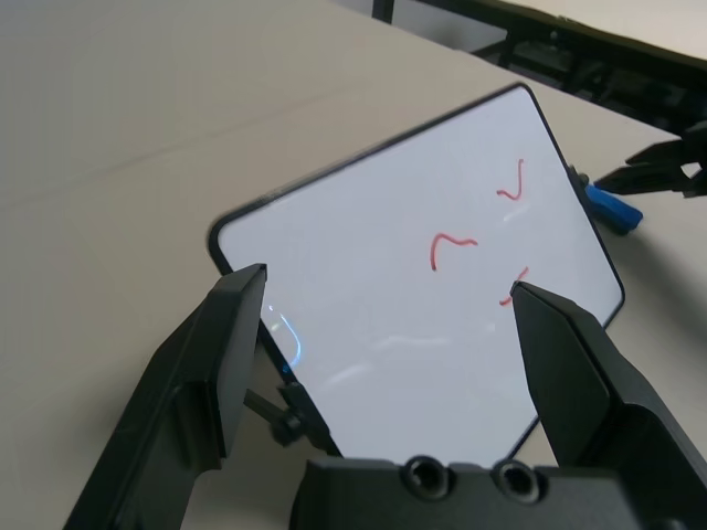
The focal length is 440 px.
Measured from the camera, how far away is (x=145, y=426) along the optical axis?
68 mm

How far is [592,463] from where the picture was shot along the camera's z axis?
8.6 cm

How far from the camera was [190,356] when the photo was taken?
8.3cm

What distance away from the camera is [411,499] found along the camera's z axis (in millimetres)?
55

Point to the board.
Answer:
(365,287)

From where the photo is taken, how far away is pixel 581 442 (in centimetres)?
8.7
